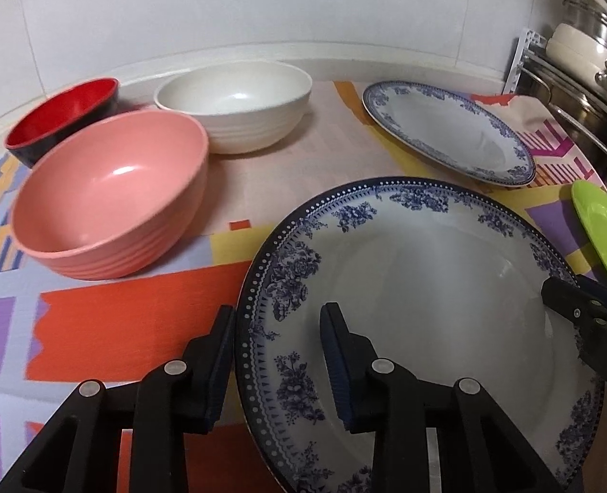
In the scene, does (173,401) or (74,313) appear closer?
(173,401)

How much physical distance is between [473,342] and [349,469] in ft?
0.296

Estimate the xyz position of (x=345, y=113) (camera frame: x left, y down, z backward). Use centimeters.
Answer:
(-4.6, -13.7, -28.1)

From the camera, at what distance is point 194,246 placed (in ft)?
0.538

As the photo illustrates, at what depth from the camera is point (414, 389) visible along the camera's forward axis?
0.068 meters

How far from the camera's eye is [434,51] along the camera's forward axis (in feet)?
1.087

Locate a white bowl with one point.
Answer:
(234, 104)

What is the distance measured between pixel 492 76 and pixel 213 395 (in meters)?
0.588

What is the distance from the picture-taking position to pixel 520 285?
148 mm

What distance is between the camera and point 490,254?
0.539 ft

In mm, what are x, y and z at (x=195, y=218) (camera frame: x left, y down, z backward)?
(68, -18, -178)

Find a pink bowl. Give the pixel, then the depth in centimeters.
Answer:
(109, 195), 16.5 centimeters

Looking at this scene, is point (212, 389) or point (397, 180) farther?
point (397, 180)

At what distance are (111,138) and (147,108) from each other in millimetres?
127

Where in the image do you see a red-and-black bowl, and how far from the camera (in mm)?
[62, 113], 198 mm

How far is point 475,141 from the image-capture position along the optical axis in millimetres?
277

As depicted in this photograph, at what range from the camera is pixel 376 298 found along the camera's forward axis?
0.143 metres

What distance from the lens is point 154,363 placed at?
11.9 centimetres

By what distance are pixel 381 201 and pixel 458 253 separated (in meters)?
0.059

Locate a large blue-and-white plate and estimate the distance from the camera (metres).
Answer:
(425, 286), 0.150 metres

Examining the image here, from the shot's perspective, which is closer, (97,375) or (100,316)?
(97,375)
